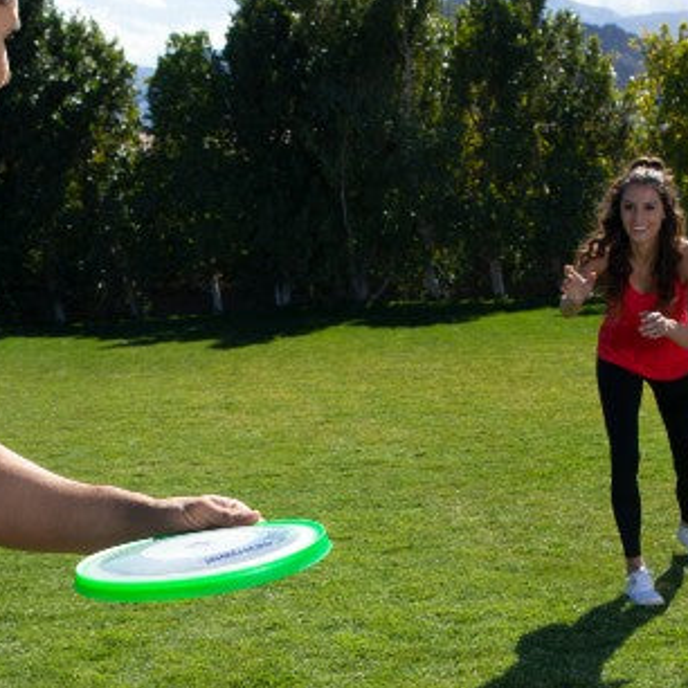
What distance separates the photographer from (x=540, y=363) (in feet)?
56.7

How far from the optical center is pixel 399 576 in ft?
26.6

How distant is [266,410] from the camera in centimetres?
1474

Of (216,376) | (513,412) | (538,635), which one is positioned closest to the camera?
(538,635)

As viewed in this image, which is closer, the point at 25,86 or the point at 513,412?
the point at 513,412

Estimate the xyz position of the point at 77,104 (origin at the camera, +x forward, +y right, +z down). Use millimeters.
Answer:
(26277, -4397, -3933)

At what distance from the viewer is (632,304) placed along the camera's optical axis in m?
7.81

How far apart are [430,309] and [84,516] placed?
2187cm

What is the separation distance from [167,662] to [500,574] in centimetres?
208

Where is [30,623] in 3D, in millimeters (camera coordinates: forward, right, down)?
(7552, -1526, 1360)

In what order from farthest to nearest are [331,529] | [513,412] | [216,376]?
1. [216,376]
2. [513,412]
3. [331,529]

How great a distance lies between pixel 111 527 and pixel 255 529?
41 cm

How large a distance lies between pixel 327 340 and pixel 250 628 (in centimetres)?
1385

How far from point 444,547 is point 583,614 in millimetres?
1553

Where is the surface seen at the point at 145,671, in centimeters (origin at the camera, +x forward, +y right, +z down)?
(666, -85, 140)

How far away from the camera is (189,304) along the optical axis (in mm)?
27223

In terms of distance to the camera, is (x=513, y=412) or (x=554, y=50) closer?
(x=513, y=412)

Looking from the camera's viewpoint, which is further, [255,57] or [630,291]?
[255,57]

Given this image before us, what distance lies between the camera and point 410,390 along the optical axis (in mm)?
15659

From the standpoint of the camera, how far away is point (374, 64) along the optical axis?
2488cm

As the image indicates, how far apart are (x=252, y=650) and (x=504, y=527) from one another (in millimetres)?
2778

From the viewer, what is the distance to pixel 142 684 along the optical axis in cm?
646

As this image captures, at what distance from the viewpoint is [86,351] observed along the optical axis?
21805mm
